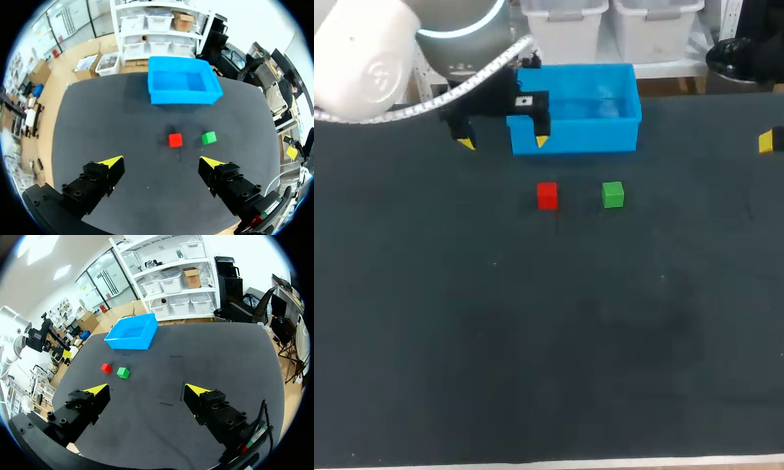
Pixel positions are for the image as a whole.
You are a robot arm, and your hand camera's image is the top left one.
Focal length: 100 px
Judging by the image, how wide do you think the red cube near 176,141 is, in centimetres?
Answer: approx. 3.7 centimetres
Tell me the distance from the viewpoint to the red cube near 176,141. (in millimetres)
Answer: approx. 256 millimetres
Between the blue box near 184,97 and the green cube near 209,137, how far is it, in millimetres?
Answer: approx. 138 millimetres
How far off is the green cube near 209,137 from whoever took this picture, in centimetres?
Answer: approx. 26.7 centimetres
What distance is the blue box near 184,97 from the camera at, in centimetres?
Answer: approx. 29.2 centimetres
